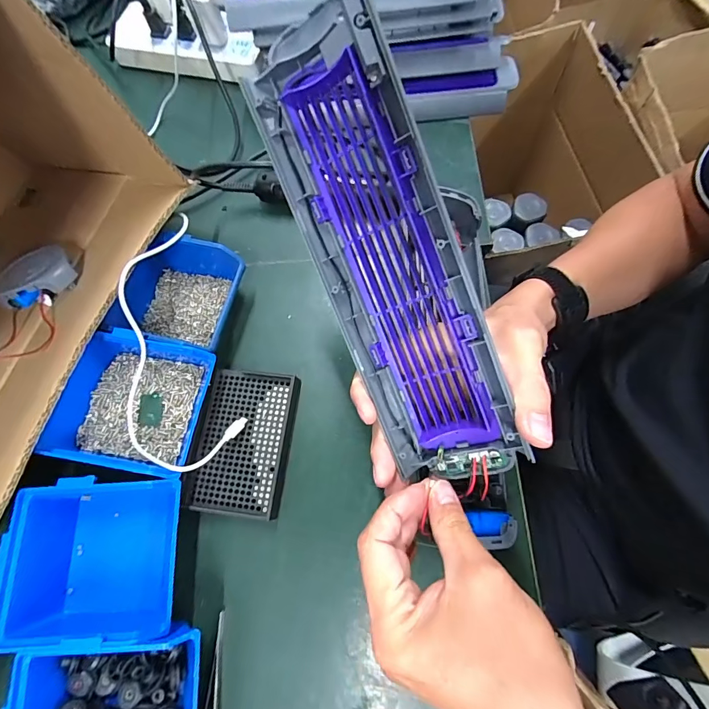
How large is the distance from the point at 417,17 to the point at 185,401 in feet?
1.622

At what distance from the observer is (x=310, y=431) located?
0.385m

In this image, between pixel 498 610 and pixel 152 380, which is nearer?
pixel 498 610

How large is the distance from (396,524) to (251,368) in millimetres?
244

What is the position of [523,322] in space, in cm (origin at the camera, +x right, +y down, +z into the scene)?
(11.1, -2.1, 25.3)

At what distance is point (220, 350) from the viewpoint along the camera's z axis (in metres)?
0.417

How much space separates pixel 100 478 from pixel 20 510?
7.1 cm

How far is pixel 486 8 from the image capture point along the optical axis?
42.4 cm

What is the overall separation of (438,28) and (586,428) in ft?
1.628

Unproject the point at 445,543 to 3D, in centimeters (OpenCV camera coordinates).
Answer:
(5.4, 11.2, 22.6)

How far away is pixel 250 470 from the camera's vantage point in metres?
0.364

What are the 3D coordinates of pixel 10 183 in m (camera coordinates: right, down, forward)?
(-0.419, -0.208, 0.466)

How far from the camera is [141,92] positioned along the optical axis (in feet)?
1.885

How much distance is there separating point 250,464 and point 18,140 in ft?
1.544

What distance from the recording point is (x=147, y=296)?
1.417ft

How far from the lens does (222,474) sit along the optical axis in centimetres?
36.5

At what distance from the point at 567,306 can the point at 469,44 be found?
15.09 inches

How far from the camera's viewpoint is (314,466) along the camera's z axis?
14.78 inches

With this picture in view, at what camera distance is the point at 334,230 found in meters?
0.243

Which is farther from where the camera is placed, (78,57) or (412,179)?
(78,57)

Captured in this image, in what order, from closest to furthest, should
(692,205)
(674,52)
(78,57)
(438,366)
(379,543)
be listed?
(379,543) < (438,366) < (78,57) < (692,205) < (674,52)

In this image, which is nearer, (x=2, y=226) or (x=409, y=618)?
(x=409, y=618)

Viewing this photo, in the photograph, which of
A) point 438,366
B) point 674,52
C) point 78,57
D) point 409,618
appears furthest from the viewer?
point 674,52
